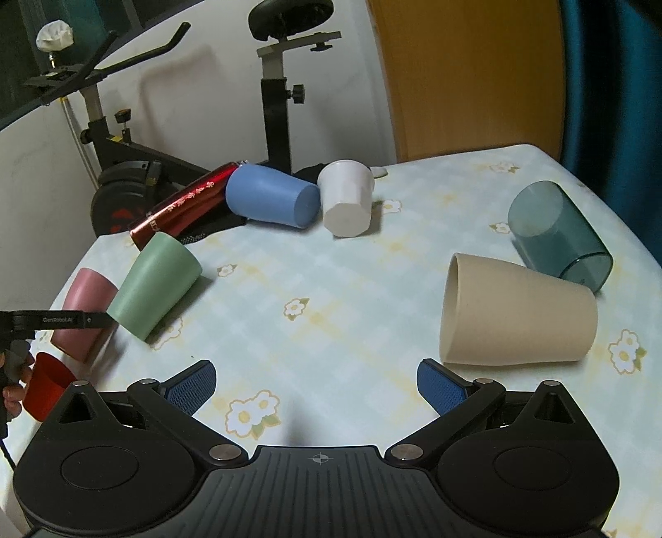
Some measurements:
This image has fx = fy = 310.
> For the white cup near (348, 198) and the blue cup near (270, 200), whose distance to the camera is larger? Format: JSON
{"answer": "blue cup"}
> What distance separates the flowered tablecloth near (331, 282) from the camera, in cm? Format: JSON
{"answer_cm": 28}
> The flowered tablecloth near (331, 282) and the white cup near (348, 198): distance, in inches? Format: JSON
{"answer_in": 3}
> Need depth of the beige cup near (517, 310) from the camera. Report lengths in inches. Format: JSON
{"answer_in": 6}
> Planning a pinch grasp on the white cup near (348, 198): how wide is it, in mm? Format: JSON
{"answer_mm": 53}
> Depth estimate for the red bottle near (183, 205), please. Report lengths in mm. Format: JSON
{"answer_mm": 382}
